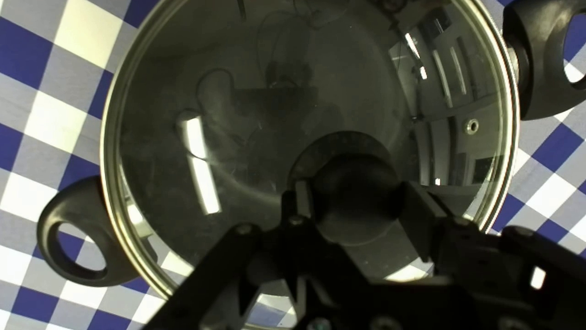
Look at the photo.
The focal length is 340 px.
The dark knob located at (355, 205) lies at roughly 158mm from the camera.
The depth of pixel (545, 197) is 387mm.
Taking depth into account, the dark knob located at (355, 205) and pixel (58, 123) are 303mm apart.
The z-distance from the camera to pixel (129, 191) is 184mm.
